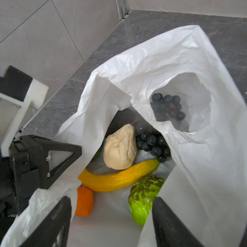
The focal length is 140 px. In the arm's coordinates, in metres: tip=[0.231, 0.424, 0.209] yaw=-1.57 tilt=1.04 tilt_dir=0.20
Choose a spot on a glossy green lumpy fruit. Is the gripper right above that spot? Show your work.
Glossy green lumpy fruit: at (143, 197)
Spot straight below the gripper: (139, 207)
Error right in the picture: about 0.007 m
Error up in the picture: about 0.013 m
Picture right, in the arm's axes = (cos(yaw), sin(yaw)) = (cos(-1.57), sin(-1.57)) = (0.001, -1.000)
Picture up, in the arm's axes = (-sin(yaw), cos(yaw)) = (1.000, 0.001)
Move = error right * picture right + error up * picture up = 0.007 * (0.001, -1.000) + 0.013 * (1.000, 0.001) = (0.013, -0.007) m
Goal = tip + move = (0.231, 0.424) + (0.013, -0.007) = (0.244, 0.417) m
Distance to move = sqrt(0.013^2 + (-0.007)^2) = 0.015 m
Lined up (within 0.02 m)? 0.015 < 0.02, so yes
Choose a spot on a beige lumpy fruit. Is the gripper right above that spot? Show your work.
Beige lumpy fruit: at (120, 147)
Spot straight below the gripper: (139, 207)
Error right in the picture: about -0.025 m
Error up in the picture: about 0.092 m
Picture right, in the arm's axes = (cos(yaw), sin(yaw)) = (cos(-1.57), sin(-1.57)) = (0.001, -1.000)
Picture up, in the arm's axes = (-sin(yaw), cos(yaw)) = (1.000, 0.001)
Move = error right * picture right + error up * picture up = -0.025 * (0.001, -1.000) + 0.092 * (1.000, 0.001) = (0.092, 0.025) m
Goal = tip + move = (0.231, 0.424) + (0.092, 0.025) = (0.323, 0.449) m
Distance to move = sqrt(0.092^2 + 0.025^2) = 0.095 m
Lined up (within 0.02 m)? 0.095 >= 0.02, so no
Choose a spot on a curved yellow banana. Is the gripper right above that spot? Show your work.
Curved yellow banana: at (120, 176)
Spot straight below the gripper: (139, 207)
Error right in the picture: about -0.037 m
Error up in the picture: about 0.051 m
Picture right, in the arm's axes = (cos(yaw), sin(yaw)) = (cos(-1.57), sin(-1.57)) = (0.001, -1.000)
Picture up, in the arm's axes = (-sin(yaw), cos(yaw)) = (1.000, 0.001)
Move = error right * picture right + error up * picture up = -0.037 * (0.001, -1.000) + 0.051 * (1.000, 0.001) = (0.051, 0.037) m
Goal = tip + move = (0.231, 0.424) + (0.051, 0.037) = (0.282, 0.461) m
Distance to move = sqrt(0.051^2 + 0.037^2) = 0.063 m
Lined up (within 0.02 m)? 0.063 >= 0.02, so no
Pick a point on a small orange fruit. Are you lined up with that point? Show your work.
Small orange fruit: at (84, 201)
Spot straight below the gripper: (139, 207)
Error right in the picture: about -0.106 m
Error up in the picture: about 0.011 m
Picture right, in the arm's axes = (cos(yaw), sin(yaw)) = (cos(-1.57), sin(-1.57)) = (0.001, -1.000)
Picture up, in the arm's axes = (-sin(yaw), cos(yaw)) = (1.000, 0.001)
Move = error right * picture right + error up * picture up = -0.106 * (0.001, -1.000) + 0.011 * (1.000, 0.001) = (0.011, 0.106) m
Goal = tip + move = (0.231, 0.424) + (0.011, 0.106) = (0.242, 0.530) m
Distance to move = sqrt(0.011^2 + 0.106^2) = 0.107 m
Lined up (within 0.02 m)? 0.107 >= 0.02, so no
